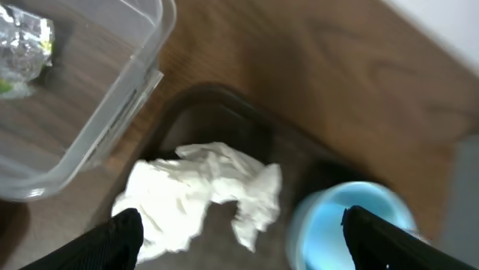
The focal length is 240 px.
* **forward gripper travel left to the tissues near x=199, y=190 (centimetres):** 7
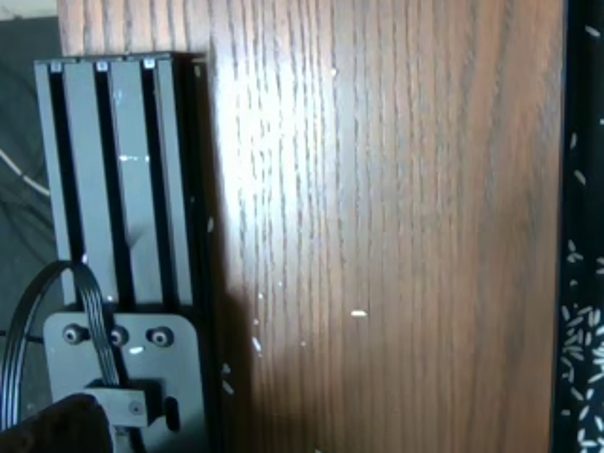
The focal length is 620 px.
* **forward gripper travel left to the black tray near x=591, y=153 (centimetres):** 16
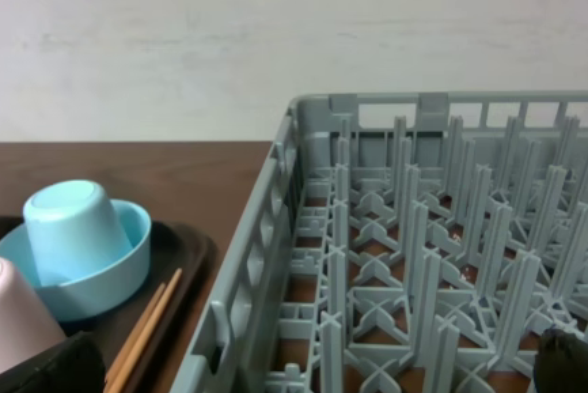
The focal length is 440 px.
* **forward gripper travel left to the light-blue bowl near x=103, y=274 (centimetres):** 20
